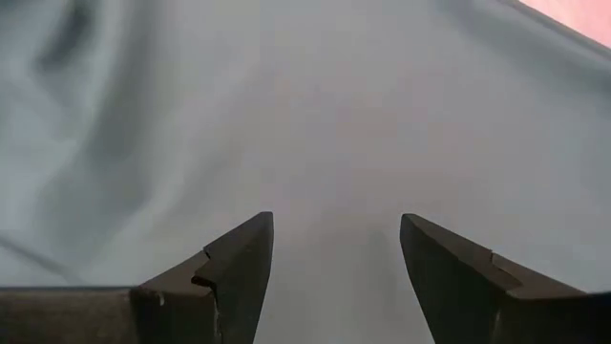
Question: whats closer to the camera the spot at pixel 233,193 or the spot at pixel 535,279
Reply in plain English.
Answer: In the comparison between the spot at pixel 233,193 and the spot at pixel 535,279, the closer to the camera is the spot at pixel 535,279.

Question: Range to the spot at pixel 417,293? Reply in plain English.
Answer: Along the camera's viewing axis, the spot at pixel 417,293 is 3.6 inches out.

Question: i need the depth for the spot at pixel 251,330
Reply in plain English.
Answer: The camera sees the spot at pixel 251,330 at a depth of 3.2 inches.

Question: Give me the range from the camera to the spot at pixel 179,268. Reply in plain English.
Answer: The spot at pixel 179,268 appears at a camera distance of 2.6 inches.

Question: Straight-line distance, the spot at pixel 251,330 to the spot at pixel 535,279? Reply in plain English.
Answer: The spot at pixel 535,279 lies at a distance from the spot at pixel 251,330 of about 2.7 inches.

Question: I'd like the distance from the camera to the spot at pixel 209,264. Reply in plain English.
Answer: From the lens, the spot at pixel 209,264 is about 2.6 inches away.

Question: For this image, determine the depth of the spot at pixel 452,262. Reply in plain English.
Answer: The z-distance from the camera to the spot at pixel 452,262 is 2.9 inches.

